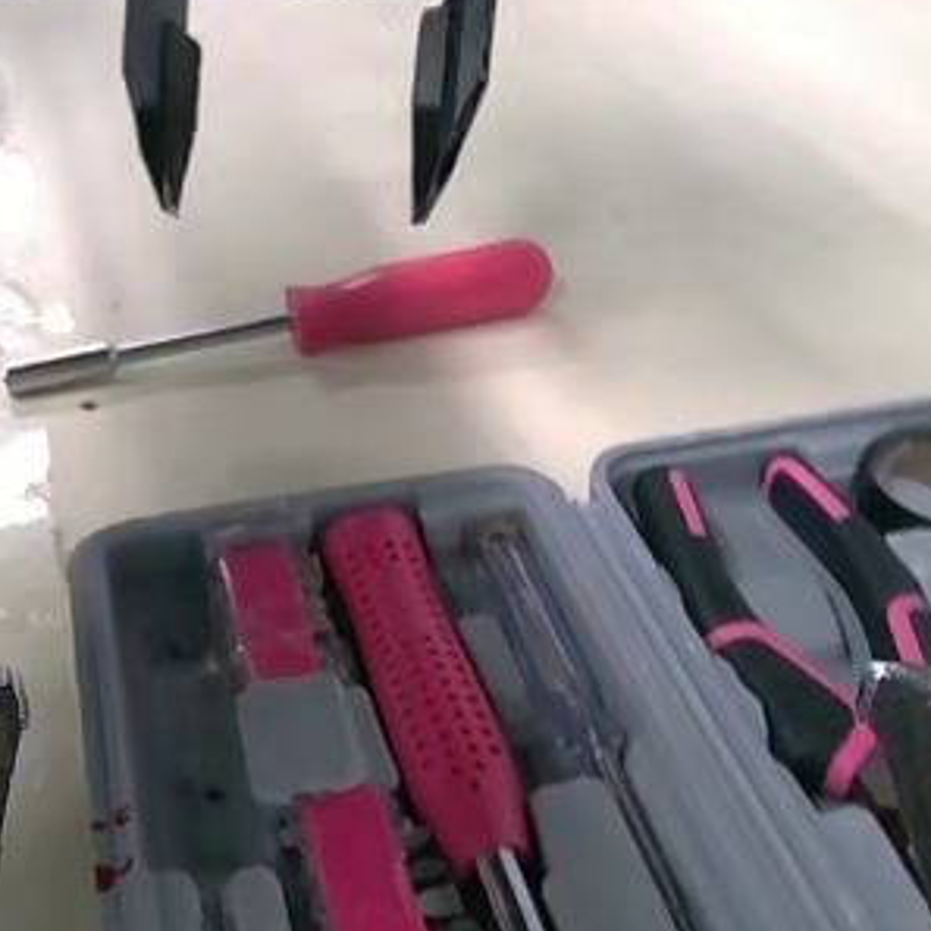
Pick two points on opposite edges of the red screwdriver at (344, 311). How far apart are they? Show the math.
Real size ≈ 17.4 cm
Edges: (8, 379), (552, 270)
Size in pixels = √((552 − 8)² + (379 − 270)²) = 555 px
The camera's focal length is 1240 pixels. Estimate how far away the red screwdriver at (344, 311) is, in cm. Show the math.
Distance from the camera = focal length × real size ÷ size in pixels = 1240 × 17.4 ÷ 555 = 38.9 cm
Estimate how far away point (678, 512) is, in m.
0.29
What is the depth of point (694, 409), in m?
0.35
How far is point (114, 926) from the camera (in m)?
0.22
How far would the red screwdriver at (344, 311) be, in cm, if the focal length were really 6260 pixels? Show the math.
Distance from the camera = focal length × real size ÷ size in pixels = 6260 × 17.4 ÷ 555 = 196.3 cm
